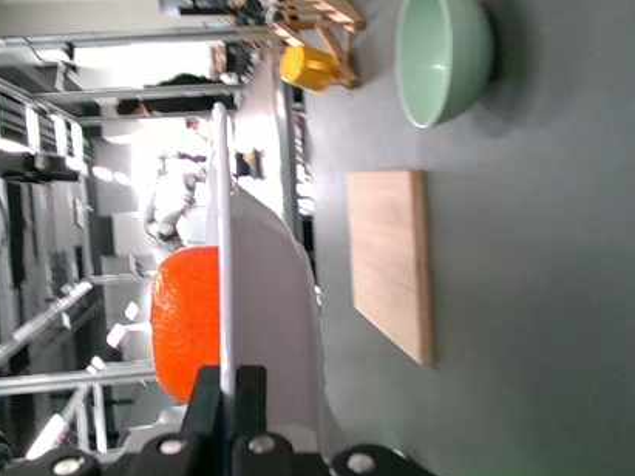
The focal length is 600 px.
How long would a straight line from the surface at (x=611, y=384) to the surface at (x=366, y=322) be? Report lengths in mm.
638mm
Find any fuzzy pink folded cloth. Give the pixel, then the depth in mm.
fuzzy pink folded cloth not visible
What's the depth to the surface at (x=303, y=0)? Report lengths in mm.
1041mm
